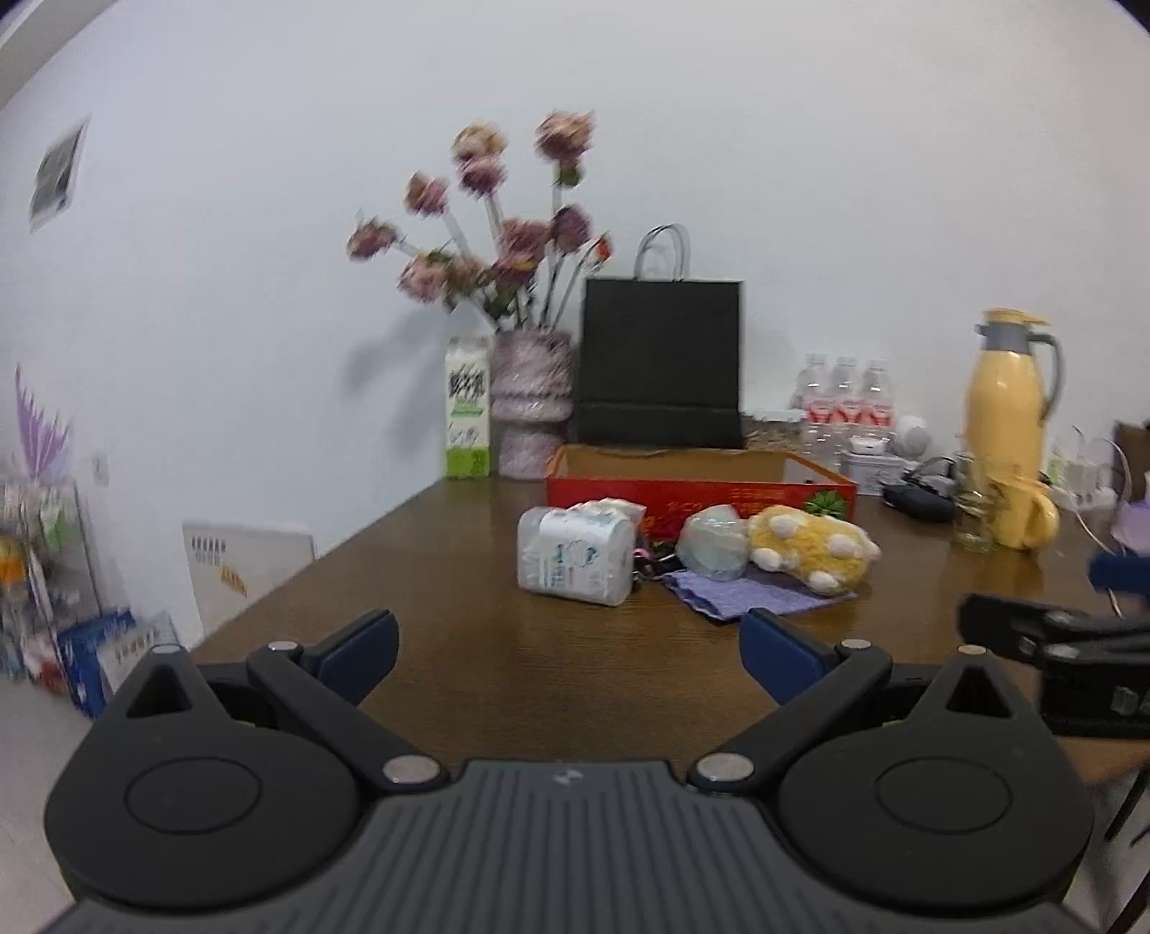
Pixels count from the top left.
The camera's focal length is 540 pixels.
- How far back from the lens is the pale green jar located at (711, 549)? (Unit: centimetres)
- 42.2 centimetres
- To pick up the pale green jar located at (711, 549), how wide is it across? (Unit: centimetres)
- 5.9 centimetres
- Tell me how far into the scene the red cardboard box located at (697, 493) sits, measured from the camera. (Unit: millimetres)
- 515 millimetres
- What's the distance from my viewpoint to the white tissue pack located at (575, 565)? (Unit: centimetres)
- 39.4 centimetres
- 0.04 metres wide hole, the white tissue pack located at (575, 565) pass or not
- no
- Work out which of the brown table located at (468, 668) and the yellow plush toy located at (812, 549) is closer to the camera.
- the brown table
